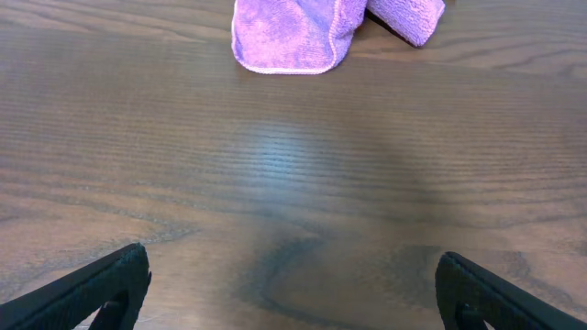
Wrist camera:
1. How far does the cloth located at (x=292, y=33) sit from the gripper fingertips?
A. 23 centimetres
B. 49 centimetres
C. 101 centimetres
A
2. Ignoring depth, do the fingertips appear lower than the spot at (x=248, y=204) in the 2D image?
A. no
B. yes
B
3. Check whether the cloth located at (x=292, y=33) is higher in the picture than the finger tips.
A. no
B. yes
B
